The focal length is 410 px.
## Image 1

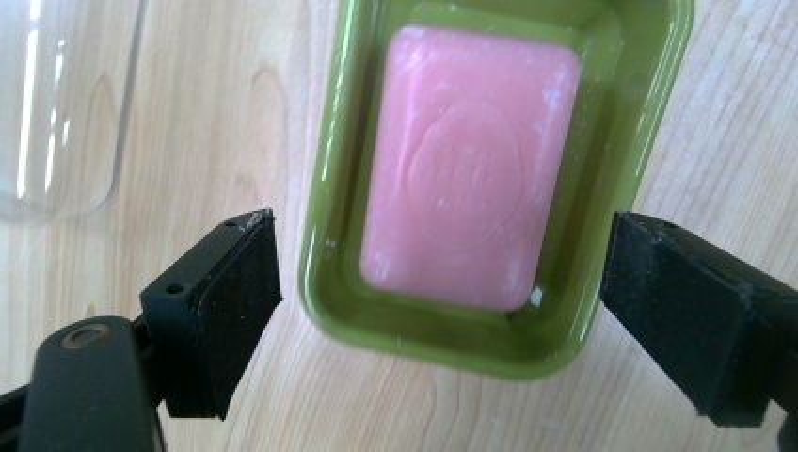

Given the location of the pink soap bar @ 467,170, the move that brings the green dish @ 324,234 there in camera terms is 0.04 meters to the right, 0.02 meters up and 0.01 meters back.
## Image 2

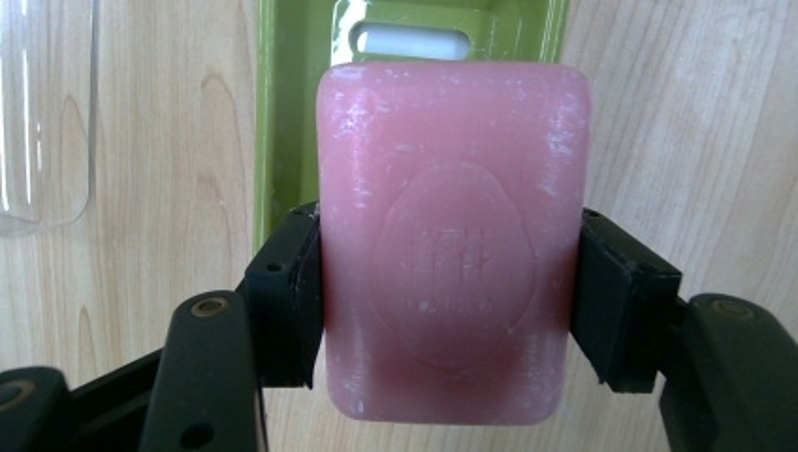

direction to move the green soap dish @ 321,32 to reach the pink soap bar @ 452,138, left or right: right
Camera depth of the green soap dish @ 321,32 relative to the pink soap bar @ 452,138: farther.
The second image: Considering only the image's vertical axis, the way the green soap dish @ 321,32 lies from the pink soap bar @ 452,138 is up.
